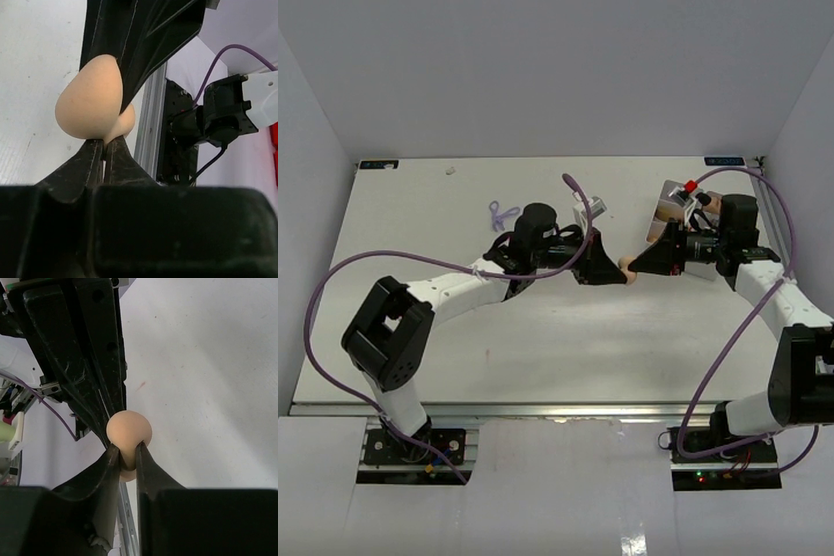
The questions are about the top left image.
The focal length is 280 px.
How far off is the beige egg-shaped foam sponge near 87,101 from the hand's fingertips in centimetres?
About 4.3 cm
